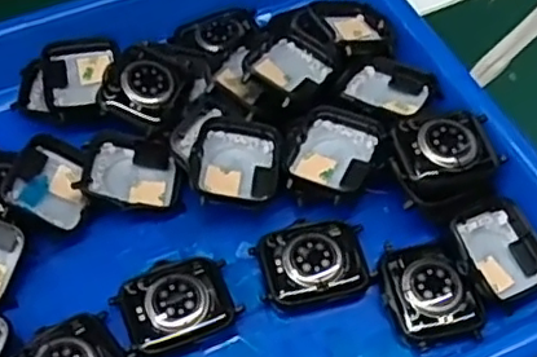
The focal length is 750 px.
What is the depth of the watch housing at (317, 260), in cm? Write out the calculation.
Opposite edges: (262, 277), (362, 250)
Actual span ≈ 4.3 cm
Span in the image = √((362 - 262)² + (277 - 250)²) = 104 px
Depth = focal length × actual span / span in the image = 750 × 4.3 / 104 = 31.0 cm
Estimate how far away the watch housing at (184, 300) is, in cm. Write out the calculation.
Opposite edges: (124, 324), (225, 283)
Actual span ≈ 4.3 cm
Span in the image = √((225 - 124)² + (324 - 283)²) = 109 px
Depth = focal length × actual span / span in the image = 750 × 4.3 / 109 = 29.6 cm
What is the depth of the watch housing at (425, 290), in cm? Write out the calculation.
Opposite edges: (418, 245), (442, 343)
Actual span ≈ 4.1 cm
Span in the image = √((442 - 418)² + (343 - 245)²) = 101 px
Depth = focal length × actual span / span in the image = 750 × 4.1 / 101 = 30.4 cm
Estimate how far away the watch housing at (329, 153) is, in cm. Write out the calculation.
Opposite edges: (287, 137), (384, 137)
Actual span ≈ 4.3 cm
Span in the image = 384 - 287 = 97 px
Depth = focal length × actual span / span in the image = 750 × 4.3 / 97 = 33.2 cm
